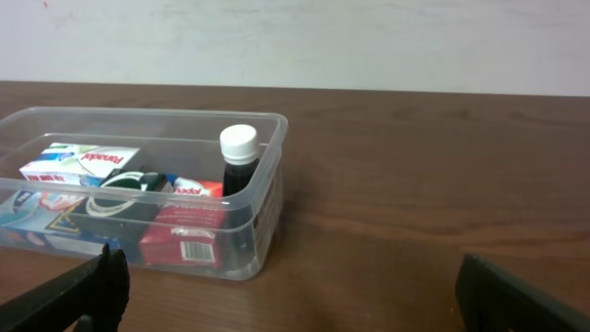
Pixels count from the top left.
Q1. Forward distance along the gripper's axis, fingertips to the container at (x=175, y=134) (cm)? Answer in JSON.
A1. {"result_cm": 25.7}

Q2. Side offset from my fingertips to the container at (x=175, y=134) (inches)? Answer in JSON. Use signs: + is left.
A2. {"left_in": 4.9}

